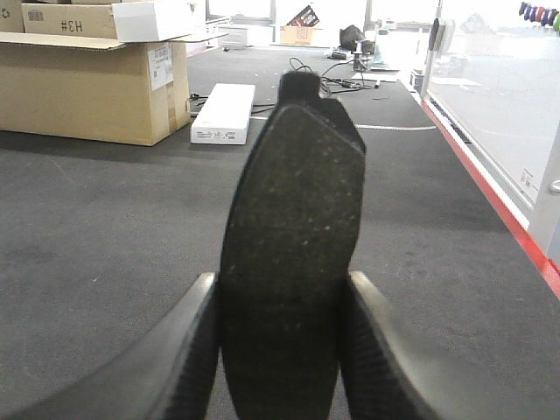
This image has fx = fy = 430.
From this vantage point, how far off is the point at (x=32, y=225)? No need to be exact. 28 inches.
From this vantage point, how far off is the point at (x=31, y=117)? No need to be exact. 43 inches.
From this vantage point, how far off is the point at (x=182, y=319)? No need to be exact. 4 inches.
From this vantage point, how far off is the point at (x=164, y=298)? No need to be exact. 21 inches.
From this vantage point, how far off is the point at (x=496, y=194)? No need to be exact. 35 inches.
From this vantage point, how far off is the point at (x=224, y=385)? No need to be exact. 17 inches.
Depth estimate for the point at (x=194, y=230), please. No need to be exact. It's roughly 28 inches from the lens.
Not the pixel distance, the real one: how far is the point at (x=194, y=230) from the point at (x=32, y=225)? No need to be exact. Around 10 inches.
